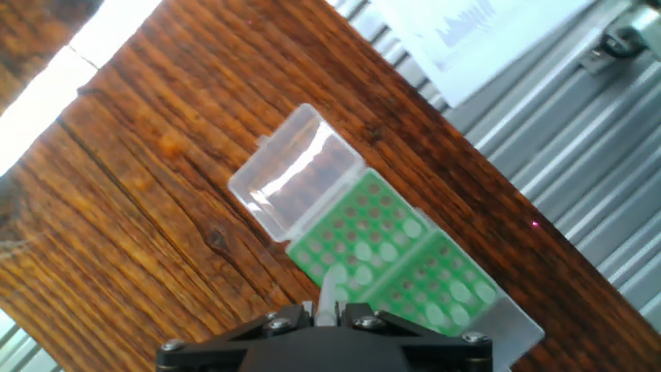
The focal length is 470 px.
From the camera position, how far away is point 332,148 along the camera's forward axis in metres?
0.496

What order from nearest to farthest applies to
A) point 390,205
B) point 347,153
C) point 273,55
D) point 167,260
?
point 390,205, point 347,153, point 273,55, point 167,260

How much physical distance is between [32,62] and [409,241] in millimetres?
515

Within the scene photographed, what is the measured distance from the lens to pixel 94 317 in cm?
62.3

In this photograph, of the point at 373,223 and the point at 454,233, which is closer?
the point at 373,223

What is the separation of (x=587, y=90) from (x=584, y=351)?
0.327 m

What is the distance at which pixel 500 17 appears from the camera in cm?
55.1

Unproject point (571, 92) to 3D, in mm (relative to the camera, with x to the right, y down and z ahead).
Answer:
(285, -107, 561)

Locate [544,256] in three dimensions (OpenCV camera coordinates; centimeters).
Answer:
(26.3, 9.3, 58.3)

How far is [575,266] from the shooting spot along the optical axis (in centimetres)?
58.2

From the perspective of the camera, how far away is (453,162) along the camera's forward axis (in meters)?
0.574

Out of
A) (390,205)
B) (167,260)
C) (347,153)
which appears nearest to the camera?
(390,205)

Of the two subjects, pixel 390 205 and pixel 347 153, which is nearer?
pixel 390 205

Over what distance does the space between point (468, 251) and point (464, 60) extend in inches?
9.23

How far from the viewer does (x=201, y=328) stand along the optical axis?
617 millimetres

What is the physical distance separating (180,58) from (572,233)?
530mm

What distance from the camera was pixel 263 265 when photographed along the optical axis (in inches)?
23.73

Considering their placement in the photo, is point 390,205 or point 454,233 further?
point 454,233

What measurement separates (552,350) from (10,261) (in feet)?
2.343

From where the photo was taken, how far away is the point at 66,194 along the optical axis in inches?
23.80

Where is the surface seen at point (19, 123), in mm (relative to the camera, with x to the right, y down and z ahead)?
(-401, -74, 597)

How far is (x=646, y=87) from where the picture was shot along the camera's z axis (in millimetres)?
557

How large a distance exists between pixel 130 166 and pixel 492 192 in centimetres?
45.5
